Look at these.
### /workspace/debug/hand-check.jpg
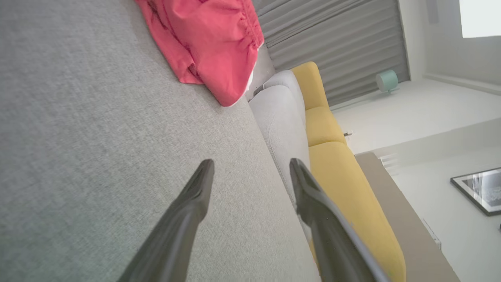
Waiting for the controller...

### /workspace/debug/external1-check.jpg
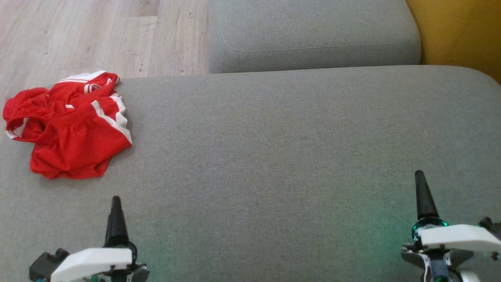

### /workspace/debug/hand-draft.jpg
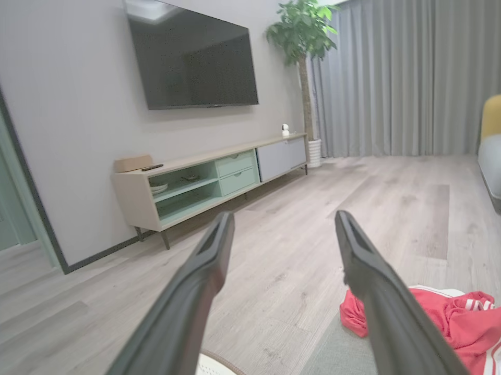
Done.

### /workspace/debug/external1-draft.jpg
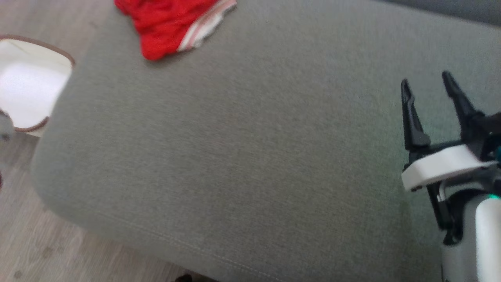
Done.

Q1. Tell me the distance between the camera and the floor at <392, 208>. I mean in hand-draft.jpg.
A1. 168 cm.

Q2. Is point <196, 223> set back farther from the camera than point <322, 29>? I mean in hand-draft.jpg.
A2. No.

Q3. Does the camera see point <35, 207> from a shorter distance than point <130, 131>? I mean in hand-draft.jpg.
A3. Yes.

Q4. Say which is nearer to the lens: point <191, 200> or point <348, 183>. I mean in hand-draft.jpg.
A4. Point <191, 200>.

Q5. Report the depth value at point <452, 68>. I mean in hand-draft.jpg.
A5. 271 cm.

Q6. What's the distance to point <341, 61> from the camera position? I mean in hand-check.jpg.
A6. 325 cm.

